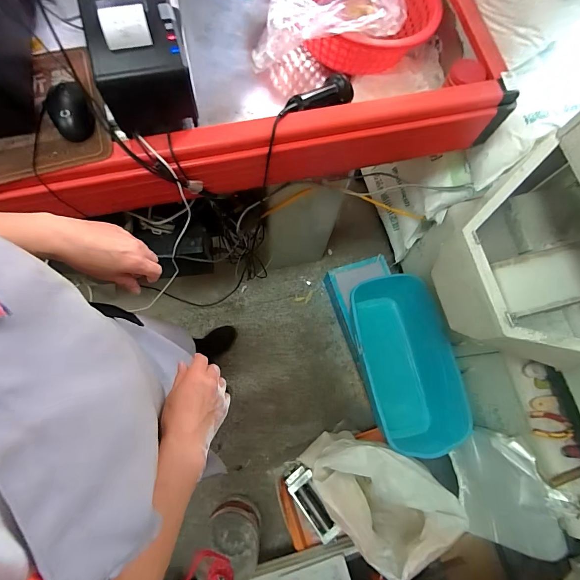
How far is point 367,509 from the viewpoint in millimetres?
856

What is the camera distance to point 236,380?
1.263m

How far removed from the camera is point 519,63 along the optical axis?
745 millimetres

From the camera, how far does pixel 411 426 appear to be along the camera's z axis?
1.104 m

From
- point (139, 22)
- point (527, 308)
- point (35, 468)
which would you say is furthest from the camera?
point (527, 308)

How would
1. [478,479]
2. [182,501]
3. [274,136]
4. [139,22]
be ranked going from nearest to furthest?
[182,501] → [139,22] → [274,136] → [478,479]

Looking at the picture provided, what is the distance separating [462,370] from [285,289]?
27.41 inches

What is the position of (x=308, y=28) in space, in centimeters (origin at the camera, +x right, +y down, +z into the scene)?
(3.2, -47.3, 60.4)

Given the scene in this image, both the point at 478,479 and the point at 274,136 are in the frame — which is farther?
the point at 478,479

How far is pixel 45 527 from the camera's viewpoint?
0.588ft

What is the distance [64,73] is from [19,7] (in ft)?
0.464

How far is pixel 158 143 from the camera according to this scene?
551 mm

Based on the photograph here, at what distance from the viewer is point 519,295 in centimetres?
65.0

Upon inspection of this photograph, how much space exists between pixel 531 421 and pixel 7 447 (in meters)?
0.934

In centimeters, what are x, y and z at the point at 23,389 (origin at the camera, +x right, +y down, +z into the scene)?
(-17.1, 6.3, 21.1)

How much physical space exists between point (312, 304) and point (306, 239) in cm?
31.3

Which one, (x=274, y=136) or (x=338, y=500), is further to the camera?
(x=338, y=500)

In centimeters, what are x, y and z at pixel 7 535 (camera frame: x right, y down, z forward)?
(-14.1, 12.2, 16.4)

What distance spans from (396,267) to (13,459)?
1291mm

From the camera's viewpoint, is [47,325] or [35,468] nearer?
[35,468]

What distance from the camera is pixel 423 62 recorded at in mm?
754

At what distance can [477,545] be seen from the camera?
0.942 meters

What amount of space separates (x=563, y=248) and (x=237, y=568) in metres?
1.192
